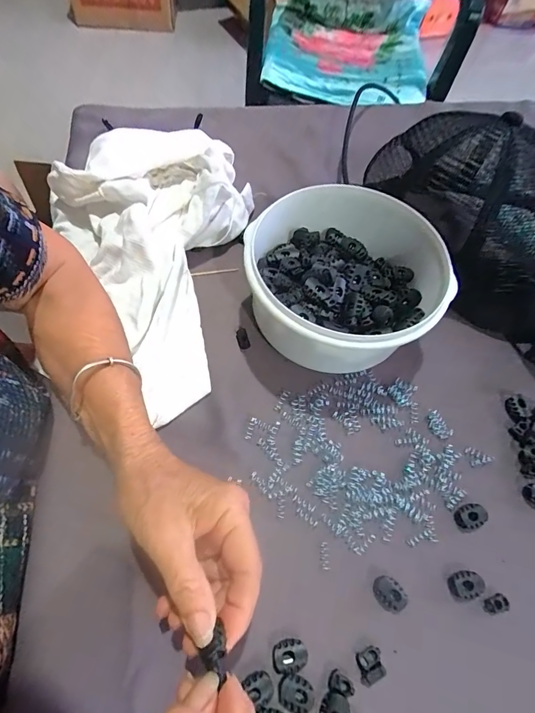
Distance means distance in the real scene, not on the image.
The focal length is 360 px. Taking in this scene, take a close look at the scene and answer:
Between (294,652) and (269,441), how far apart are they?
0.465 ft

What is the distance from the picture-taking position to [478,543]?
27.3cm

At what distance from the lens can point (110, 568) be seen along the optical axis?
0.235 meters

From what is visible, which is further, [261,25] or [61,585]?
[261,25]

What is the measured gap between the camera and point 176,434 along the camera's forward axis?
0.287 m

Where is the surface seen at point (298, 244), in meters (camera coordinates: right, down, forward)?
(0.028, -0.102, 0.350)

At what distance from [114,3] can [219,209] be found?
1.701 meters

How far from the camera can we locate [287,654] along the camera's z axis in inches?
8.70

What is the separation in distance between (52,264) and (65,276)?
14 millimetres

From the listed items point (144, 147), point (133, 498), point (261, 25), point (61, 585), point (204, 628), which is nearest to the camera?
point (204, 628)

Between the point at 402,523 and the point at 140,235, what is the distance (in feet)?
1.061

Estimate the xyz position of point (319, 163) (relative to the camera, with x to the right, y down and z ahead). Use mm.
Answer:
(59, -227, 458)

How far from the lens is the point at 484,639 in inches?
9.55

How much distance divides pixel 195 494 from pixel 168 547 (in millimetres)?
32

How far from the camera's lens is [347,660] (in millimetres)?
228

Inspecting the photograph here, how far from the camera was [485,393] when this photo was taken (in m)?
0.337

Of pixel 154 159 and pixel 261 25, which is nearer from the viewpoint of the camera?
pixel 154 159

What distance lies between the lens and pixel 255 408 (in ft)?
1.014

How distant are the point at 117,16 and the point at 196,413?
1893mm

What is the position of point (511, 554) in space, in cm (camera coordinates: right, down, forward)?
(18.1, 14.8, 27.2)

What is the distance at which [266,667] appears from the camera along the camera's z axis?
220 mm

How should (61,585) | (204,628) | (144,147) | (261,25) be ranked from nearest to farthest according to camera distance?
(204,628), (61,585), (144,147), (261,25)

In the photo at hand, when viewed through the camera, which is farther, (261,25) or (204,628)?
(261,25)
